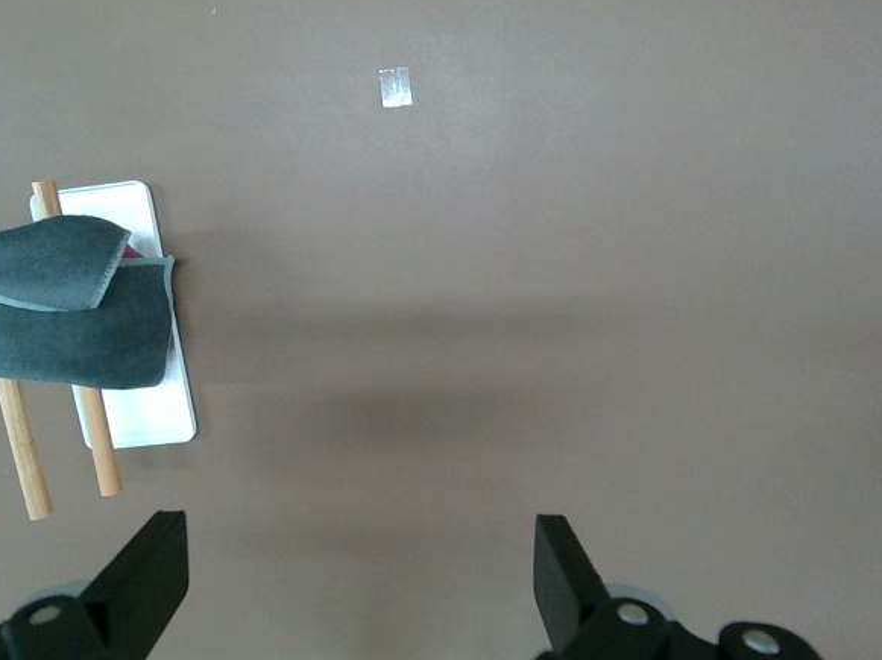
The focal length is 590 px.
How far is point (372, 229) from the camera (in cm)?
51.2
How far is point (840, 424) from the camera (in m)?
0.53
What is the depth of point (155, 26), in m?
0.49
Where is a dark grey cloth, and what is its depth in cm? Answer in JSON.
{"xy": [49, 304], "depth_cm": 40.4}
